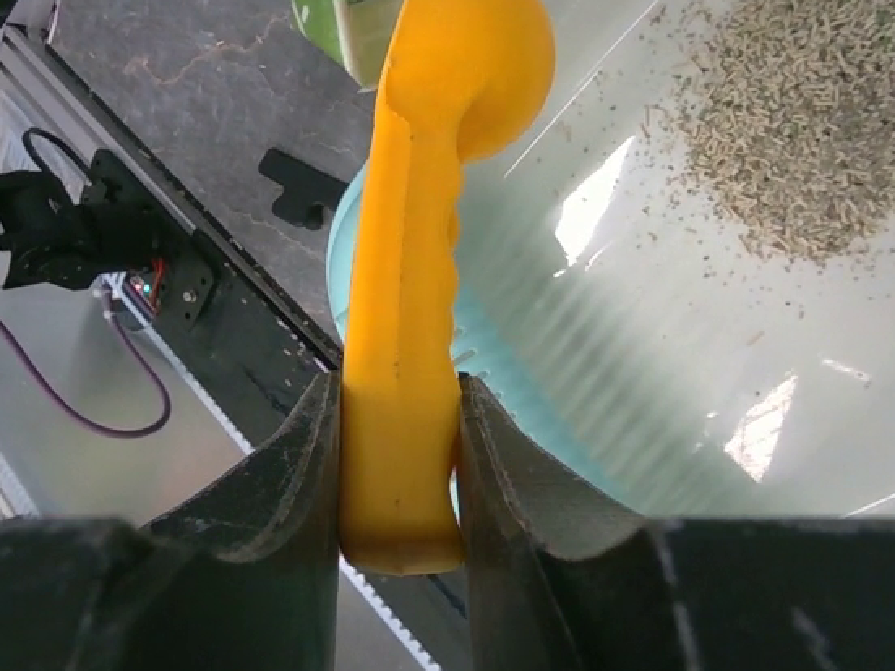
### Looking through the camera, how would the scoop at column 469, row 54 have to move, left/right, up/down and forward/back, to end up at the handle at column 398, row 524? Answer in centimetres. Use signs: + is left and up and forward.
1.6, -9.5, -4.4

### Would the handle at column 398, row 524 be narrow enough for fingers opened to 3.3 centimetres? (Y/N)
Y.

